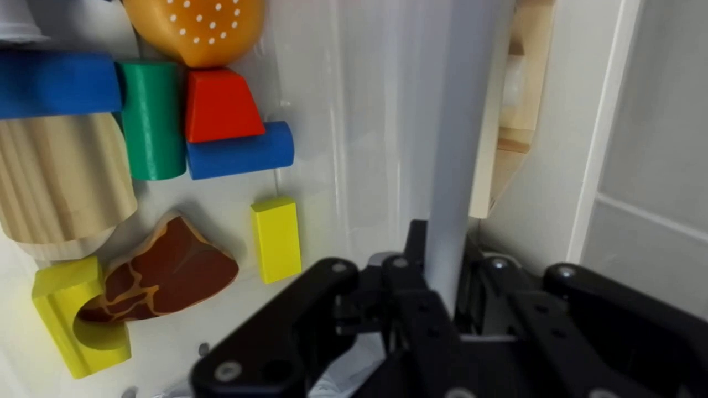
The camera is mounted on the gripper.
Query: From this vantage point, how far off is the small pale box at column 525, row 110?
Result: about 13.1 inches
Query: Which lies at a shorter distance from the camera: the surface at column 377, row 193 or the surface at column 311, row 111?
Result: the surface at column 311, row 111
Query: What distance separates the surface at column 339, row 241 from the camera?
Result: about 13.3 inches
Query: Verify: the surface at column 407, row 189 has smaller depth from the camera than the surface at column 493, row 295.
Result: no
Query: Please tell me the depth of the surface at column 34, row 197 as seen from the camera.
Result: about 8.1 inches
